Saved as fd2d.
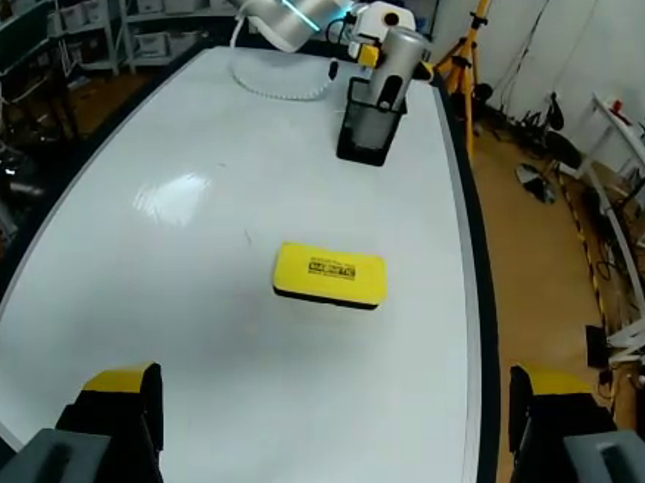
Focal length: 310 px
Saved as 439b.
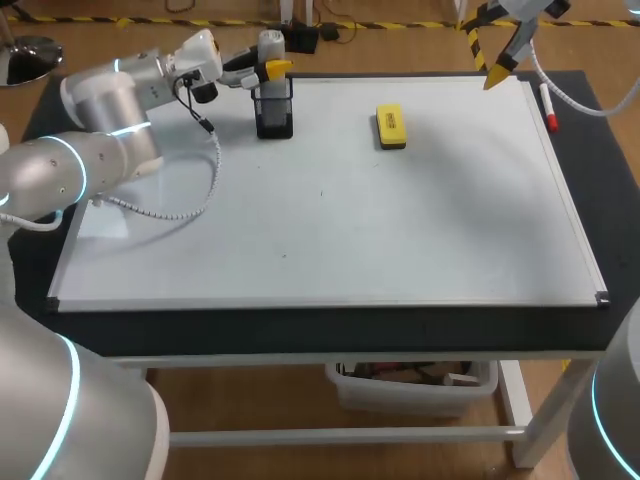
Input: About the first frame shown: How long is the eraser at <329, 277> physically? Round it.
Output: 11 cm
